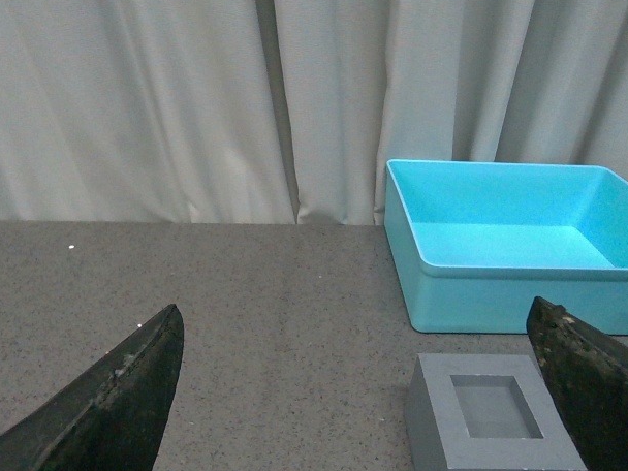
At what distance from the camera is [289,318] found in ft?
1.539

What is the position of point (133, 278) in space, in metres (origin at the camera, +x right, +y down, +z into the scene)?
(-0.229, 0.054, 0.520)

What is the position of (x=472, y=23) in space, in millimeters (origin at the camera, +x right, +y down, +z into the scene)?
(193, -258, 501)

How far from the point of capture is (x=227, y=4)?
0.465 metres

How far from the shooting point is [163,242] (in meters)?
0.589

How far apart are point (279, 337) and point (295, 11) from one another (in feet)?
1.187

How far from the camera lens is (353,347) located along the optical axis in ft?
1.428

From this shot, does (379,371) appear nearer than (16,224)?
Yes

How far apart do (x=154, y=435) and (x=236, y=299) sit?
0.416 metres

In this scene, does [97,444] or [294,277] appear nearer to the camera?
[97,444]

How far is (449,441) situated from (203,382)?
23.3 centimetres

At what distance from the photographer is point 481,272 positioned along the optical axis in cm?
39.0

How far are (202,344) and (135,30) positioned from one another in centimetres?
37.5

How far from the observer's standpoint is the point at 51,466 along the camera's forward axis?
56mm

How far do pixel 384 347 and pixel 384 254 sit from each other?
169mm

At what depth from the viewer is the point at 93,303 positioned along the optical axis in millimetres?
481

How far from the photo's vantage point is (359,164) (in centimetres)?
59.9

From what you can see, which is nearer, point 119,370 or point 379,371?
point 119,370

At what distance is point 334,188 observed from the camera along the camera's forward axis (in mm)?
596

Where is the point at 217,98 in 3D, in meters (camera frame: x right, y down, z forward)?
(-0.125, -0.178, 0.535)

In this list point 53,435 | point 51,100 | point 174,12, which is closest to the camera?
point 53,435

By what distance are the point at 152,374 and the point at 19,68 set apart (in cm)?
58.9

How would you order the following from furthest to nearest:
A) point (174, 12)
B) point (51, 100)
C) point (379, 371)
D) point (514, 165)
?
1. point (514, 165)
2. point (51, 100)
3. point (174, 12)
4. point (379, 371)
